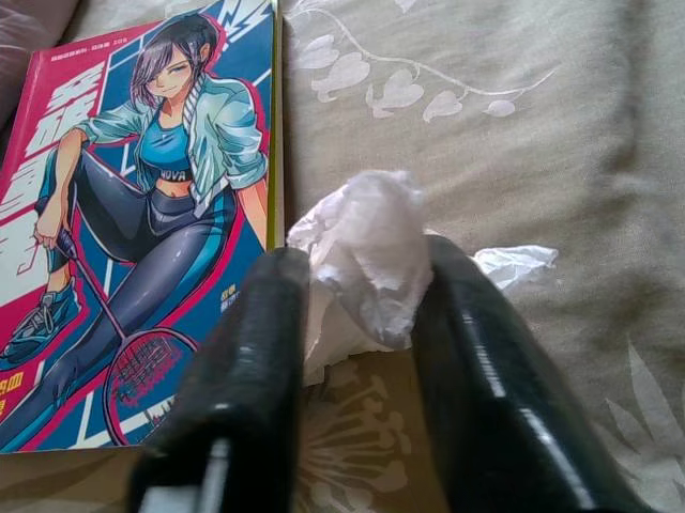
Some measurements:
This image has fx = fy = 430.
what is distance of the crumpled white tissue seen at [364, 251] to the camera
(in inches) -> Looks like 3.1 inches.
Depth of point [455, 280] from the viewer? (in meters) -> Point [455, 280] sits about 0.076 meters away.
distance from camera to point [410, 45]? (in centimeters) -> Somewhere near 16.9 centimeters.
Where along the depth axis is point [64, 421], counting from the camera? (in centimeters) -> 13.1 centimeters from the camera.
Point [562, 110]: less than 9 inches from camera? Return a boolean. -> true
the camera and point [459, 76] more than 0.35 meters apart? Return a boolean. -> false
